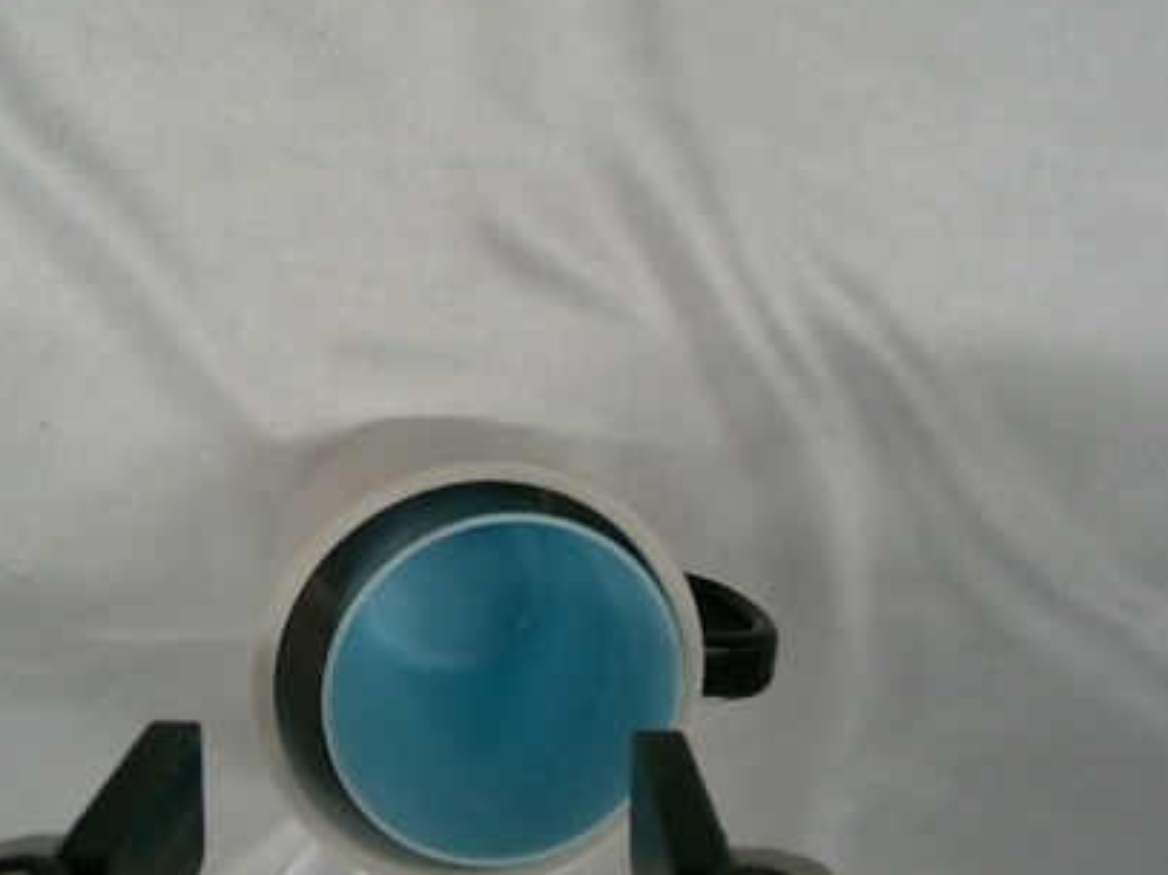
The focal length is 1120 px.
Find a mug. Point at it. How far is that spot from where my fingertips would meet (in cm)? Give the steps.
Where the fingertips would meet: pixel (415, 808), depth ≈ 16.4 cm
Mug: pixel (486, 621), depth ≈ 30.4 cm
Ahead = object depth - fingertip depth = 30.4 - 16.4 = 14.0 cm
Right of the fingertips ≈ 1.1 cm
Down from the fingertips ≈ 0.1 cm
Distance = √(ahead² + right² + down²) = √(14.0² + 1.1² + 0.1²) = 14.0 cm
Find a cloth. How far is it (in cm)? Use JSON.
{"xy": [836, 110], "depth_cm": 31.8}
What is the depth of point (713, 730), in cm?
33.6
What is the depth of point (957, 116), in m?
0.33
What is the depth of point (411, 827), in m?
0.23
